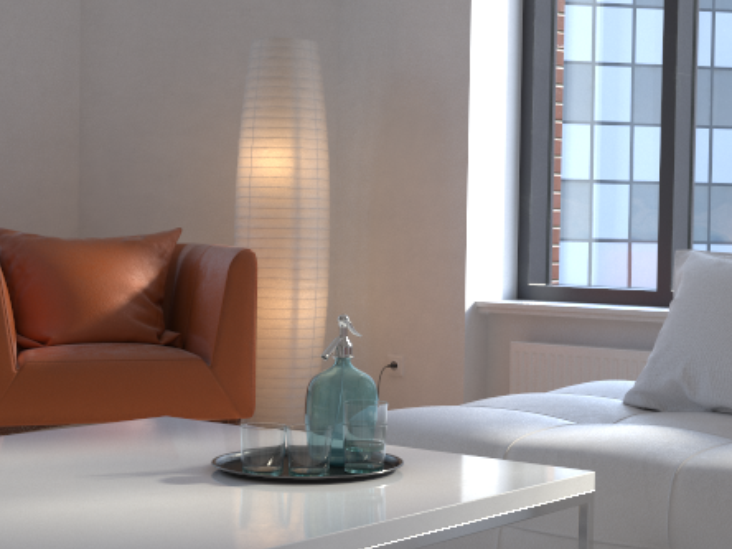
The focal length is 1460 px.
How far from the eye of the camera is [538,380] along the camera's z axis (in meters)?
5.29

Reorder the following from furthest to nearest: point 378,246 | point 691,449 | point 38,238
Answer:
1. point 378,246
2. point 38,238
3. point 691,449

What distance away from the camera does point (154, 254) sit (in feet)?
16.5

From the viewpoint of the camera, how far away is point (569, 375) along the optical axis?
520 centimetres

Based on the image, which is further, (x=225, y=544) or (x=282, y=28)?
(x=282, y=28)

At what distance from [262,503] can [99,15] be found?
388cm

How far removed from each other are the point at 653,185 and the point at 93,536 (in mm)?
3819

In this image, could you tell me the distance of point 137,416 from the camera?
4552 mm

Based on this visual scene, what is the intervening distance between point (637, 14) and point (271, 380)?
6.37ft

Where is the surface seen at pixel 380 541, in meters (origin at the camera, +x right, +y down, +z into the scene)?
(0.02, 0.38, 2.08)

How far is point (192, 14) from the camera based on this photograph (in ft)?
19.0

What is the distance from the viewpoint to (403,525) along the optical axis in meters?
2.12

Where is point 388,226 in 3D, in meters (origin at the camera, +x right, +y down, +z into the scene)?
(0.09, -0.19, 5.68)

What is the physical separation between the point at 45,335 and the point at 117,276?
1.02ft

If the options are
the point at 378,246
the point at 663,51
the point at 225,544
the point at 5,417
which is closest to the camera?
the point at 225,544

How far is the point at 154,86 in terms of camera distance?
578 centimetres

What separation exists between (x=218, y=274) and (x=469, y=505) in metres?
2.56

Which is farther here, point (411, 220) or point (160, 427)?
point (411, 220)

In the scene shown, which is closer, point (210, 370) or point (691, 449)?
point (691, 449)

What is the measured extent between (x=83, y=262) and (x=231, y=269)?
55 centimetres

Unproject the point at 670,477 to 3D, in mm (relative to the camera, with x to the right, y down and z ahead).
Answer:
(605, 404, 2870)

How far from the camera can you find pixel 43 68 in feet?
18.4

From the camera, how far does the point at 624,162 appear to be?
5530mm
